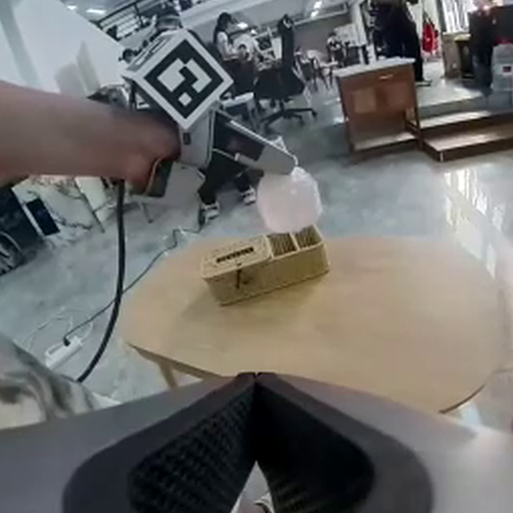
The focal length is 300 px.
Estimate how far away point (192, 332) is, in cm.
74.9
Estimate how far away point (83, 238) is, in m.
3.118
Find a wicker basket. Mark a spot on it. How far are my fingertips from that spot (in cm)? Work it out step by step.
Where the fingertips would meet: pixel (240, 371), depth ≈ 10.7 cm
Wicker basket: pixel (246, 268), depth ≈ 75.3 cm
Forward = object depth - fingertip depth = 75.3 - 10.7 = 64.6 cm
Right of the fingertips ≈ -2.4 cm
Down from the fingertips ≈ 4.9 cm
Distance = sqrt(forward^2 + right^2 + down^2) = sqrt(64.6^2 + (-2.4)^2 + 4.9^2) = 64.8 cm
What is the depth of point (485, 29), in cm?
247.3
